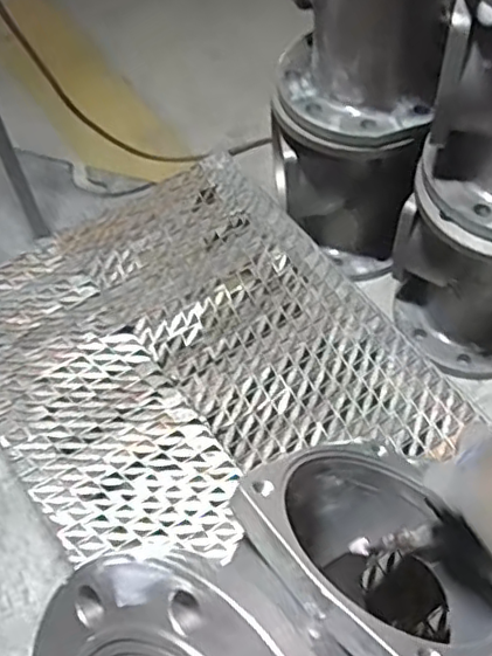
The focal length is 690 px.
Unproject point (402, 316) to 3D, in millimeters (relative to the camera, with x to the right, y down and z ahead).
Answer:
(221, -16, 960)

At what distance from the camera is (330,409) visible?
2.237ft

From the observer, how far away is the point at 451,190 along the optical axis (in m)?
0.74

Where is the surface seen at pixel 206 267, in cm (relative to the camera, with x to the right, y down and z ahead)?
(-4.3, -6.7, 79.2)

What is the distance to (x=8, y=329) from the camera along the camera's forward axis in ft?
2.45

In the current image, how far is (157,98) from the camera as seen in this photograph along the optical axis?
3.894 ft

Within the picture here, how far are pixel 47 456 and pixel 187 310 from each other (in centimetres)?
21.0

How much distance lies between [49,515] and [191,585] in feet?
1.23

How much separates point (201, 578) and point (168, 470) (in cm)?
37.1

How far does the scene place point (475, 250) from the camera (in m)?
0.72

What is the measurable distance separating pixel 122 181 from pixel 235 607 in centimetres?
95.3

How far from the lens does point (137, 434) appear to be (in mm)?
673

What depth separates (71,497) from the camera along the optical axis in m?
0.64

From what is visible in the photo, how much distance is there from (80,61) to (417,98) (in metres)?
0.61

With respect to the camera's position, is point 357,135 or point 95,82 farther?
point 95,82

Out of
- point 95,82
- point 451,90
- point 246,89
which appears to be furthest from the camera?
point 246,89

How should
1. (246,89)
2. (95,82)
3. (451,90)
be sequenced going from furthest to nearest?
(246,89) > (95,82) > (451,90)

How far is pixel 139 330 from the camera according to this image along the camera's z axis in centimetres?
74.5

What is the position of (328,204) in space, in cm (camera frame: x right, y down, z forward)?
(11.5, -16.9, 95.4)

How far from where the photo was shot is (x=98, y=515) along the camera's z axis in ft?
2.06

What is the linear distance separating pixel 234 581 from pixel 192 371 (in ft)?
1.43

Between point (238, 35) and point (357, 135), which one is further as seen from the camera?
point (238, 35)

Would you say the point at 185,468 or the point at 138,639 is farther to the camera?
the point at 185,468
